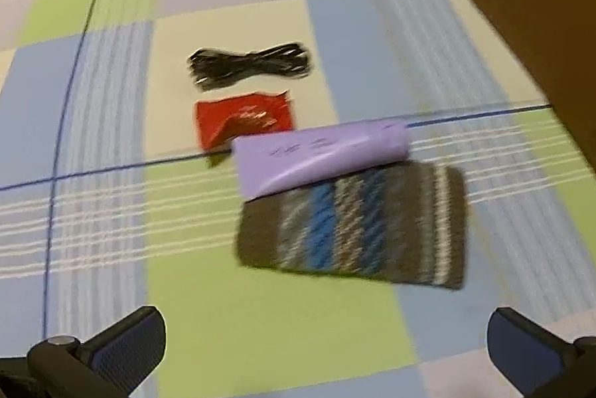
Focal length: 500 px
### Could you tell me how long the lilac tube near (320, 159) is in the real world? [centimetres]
11.0

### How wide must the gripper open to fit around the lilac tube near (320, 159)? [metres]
0.033

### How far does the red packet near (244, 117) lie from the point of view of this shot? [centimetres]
32.7

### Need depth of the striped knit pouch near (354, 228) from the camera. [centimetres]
29.3

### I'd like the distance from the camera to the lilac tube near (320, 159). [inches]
11.9

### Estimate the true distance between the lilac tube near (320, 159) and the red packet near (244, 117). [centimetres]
6.4

